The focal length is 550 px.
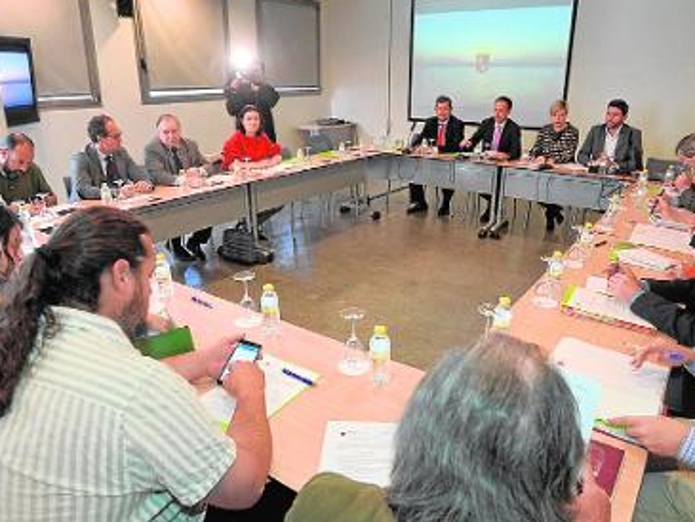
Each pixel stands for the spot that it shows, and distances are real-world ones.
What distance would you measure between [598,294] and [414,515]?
6.22 feet

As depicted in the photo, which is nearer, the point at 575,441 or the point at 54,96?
the point at 575,441

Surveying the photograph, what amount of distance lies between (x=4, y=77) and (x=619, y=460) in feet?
20.7

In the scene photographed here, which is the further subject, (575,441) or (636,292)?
(636,292)

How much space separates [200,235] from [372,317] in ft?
7.43

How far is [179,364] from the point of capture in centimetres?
166

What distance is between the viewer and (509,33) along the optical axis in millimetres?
7773

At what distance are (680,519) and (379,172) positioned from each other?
5.45 meters

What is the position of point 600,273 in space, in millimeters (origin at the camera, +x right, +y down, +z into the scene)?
(1229, 63, 2628)

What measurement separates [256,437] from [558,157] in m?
5.43

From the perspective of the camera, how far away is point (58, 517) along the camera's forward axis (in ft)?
3.13

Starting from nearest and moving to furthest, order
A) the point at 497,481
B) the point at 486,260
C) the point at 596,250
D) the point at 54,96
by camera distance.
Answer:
the point at 497,481 < the point at 596,250 < the point at 486,260 < the point at 54,96

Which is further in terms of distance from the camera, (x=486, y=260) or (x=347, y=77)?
(x=347, y=77)

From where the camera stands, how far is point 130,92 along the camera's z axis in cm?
697

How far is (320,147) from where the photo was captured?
7.12 meters

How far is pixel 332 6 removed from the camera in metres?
9.45

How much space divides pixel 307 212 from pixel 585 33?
4.36 metres

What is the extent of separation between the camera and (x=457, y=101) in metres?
8.61

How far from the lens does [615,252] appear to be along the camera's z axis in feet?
9.63

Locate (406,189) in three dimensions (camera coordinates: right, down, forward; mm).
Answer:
(847, -1008, 7816)

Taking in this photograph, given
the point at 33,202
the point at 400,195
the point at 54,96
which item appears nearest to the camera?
the point at 33,202

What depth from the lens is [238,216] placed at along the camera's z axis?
190 inches

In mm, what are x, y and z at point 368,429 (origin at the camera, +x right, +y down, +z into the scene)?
(58, 456, 1464)
